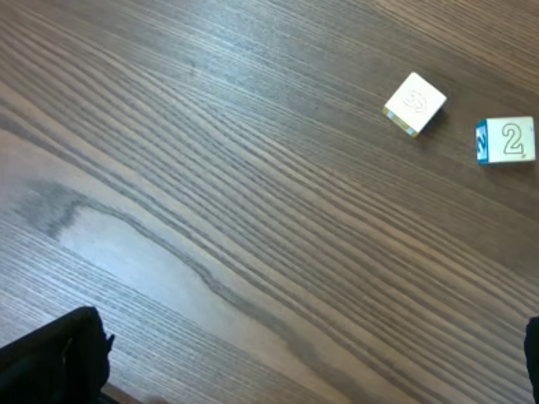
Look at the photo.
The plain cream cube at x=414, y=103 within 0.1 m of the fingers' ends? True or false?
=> false
